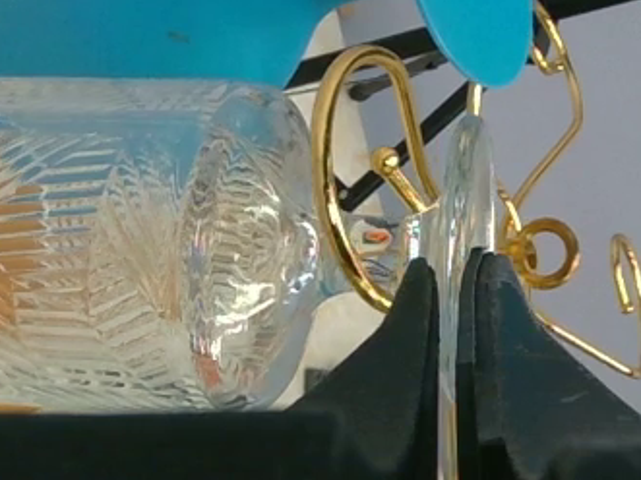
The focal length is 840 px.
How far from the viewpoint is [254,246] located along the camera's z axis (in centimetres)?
15.8

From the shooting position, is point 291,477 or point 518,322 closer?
point 291,477

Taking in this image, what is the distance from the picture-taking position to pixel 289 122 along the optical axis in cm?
16.5

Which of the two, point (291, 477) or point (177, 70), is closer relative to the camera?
point (291, 477)

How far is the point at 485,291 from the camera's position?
0.12m

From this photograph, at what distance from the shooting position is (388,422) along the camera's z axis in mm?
78

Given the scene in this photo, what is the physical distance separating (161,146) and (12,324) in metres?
0.04

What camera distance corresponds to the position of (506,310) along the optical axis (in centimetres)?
11.1

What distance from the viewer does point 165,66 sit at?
25.3 cm

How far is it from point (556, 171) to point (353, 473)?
812mm

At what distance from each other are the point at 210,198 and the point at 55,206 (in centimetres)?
2.5

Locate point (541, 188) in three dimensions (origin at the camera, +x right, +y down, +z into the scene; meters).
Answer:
(0.225, -0.051, 0.827)

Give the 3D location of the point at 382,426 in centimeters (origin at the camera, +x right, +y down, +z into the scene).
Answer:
(0.6, 1.7, 7.7)

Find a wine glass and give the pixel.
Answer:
(57, 242)

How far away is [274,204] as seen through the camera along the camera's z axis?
16.2 cm

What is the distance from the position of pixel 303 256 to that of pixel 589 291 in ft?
2.32

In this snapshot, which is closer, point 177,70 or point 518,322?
point 518,322

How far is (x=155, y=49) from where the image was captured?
25.3cm
